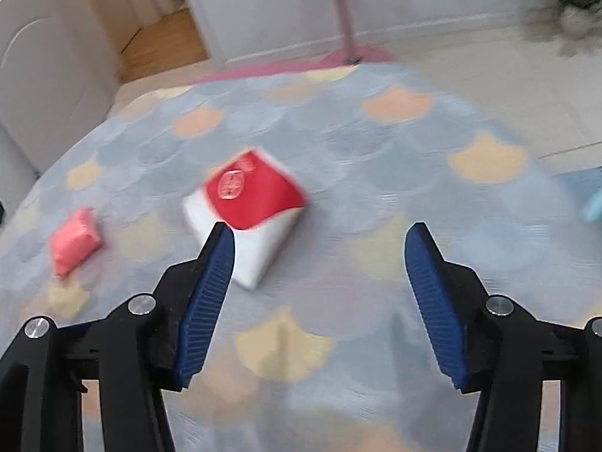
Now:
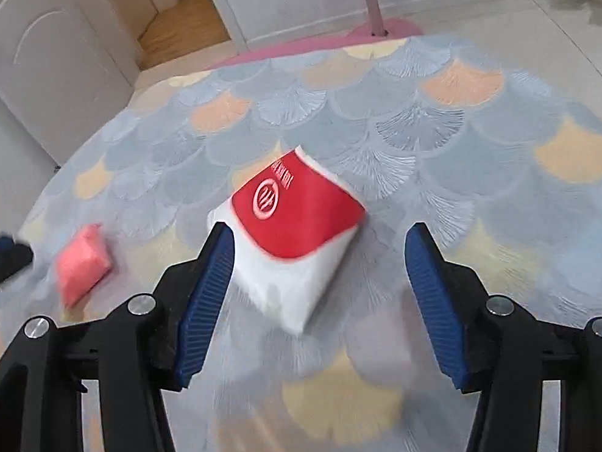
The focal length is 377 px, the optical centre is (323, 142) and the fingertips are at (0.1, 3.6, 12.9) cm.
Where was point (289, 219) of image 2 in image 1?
[247, 199]
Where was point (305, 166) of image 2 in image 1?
[262, 162]
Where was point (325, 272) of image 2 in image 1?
[273, 240]
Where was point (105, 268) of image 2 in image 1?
[94, 243]
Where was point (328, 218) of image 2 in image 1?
[277, 199]
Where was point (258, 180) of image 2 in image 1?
[224, 171]
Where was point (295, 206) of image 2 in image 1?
[252, 190]
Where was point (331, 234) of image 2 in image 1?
[278, 210]
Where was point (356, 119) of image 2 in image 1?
[308, 129]
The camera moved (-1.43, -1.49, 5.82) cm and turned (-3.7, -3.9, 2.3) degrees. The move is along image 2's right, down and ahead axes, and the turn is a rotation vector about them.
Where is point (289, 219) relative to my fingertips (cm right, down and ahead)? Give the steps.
In image 1: (247, 199)
Lens distortion: small
Corrected for the turn = (247, 199) rotated by (3.7, 3.9, -2.3) degrees = (276, 176)
Disparity in y = 176 − 219 = -43 px
Pixels from centre = 176 − 142 = 34 px
Depth = (focal length × move down − pixels from centre × move ahead) ÷ disparity = (377 × (-1.49) − 34 × 5.82) ÷ (-43) = (-561.73 − 197.88) ÷ (-43) = -759.61 ÷ (-43) = 17.7 cm
Right of the camera = (x − centre x) × depth ÷ focal length = (289 − 323) × 17.7 ÷ 377 = -1.6 cm
Down from the camera = (y − centre y) × depth ÷ focal length = (219 − 142) × 17.7 ÷ 377 = 3.6 cm
Offset = (right, down, depth) − fingertips = (-1.6, 3.6, 17.7) − (0.1, 3.6, 12.9) = (-1.7, 0.0, 4.8) cm
If I closed now, would that point be between the fingertips? no
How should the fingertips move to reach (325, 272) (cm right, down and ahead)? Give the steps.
In image 1: (273, 240)
Lens distortion: small
Corrected for the turn = (273, 240) rotated by (3.7, 3.9, -2.3) degrees = (303, 215)
Disparity in y = 215 − 272 = -57 px
Pixels from centre = 215 − 142 = 73 px
Depth = (focal length × move down − pixels from centre × move ahead) ÷ disparity = (377 × (-1.49) − 73 × 5.82) ÷ (-57) = (-561.73 − 424.86) ÷ (-57) = -986.59 ÷ (-57) = 17.3 cm
Right of the camera ≈ 0.1 cm
Down from the camera ≈ 6.3 cm
Offset = (right, down, depth) − fingertips = (0.1, 6.3, 17.3) − (0.1, 3.6, 12.9) = (0.0, 2.7, 4.4) cm
If I closed now, would that point be between the fingertips? no
